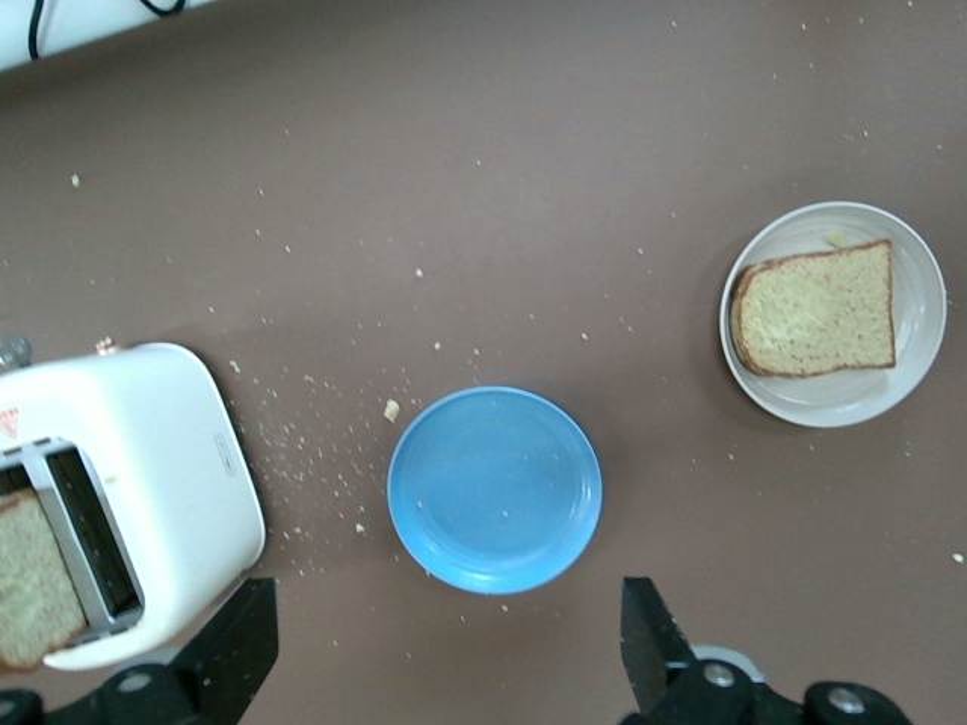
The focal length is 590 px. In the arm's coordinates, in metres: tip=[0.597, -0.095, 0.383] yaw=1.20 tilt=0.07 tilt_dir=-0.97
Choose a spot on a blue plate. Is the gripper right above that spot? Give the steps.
Blue plate: at (494, 475)
Where the gripper would land: (494, 375)
Gap right in the picture ≈ -0.002 m
Gap up in the picture ≈ -0.095 m
Picture right, in the arm's axes = (cos(yaw), sin(yaw)) = (cos(1.20), sin(1.20)) = (0.362, 0.932)
Picture up, in the arm's axes = (-sin(yaw), cos(yaw)) = (-0.932, 0.362)
Move = gap right · picture right + gap up · picture up = -0.002 · (0.362, 0.932) + (-0.095) · (-0.932, 0.362) = (0.088, -0.036) m
Target = tip + move = (0.597, -0.095) + (0.088, -0.036) = (0.685, -0.131) m
Length of the move = √(0.088² + (-0.036)²) = 0.095 m
Lined up (within 0.02 m)? 0.095 ≥ 0.02, so no
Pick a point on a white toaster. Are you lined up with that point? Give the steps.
White toaster: at (123, 441)
Where the gripper would land: (494, 375)
Gap right in the picture ≈ -0.256 m
Gap up in the picture ≈ -0.019 m
Picture right, in the arm's axes = (cos(yaw), sin(yaw)) = (cos(1.20), sin(1.20)) = (0.362, 0.932)
Picture up, in the arm's axes = (-sin(yaw), cos(yaw)) = (-0.932, 0.362)
Move = gap right · picture right + gap up · picture up = -0.256 · (0.362, 0.932) + (-0.019) · (-0.932, 0.362) = (-0.075, -0.245) m
Target = tip + move = (0.597, -0.095) + (-0.075, -0.245) = (0.522, -0.340) m
Length of the move = √((-0.075)² + (-0.245)²) = 0.256 m
Lined up (within 0.02 m)? 0.256 ≥ 0.02, so no
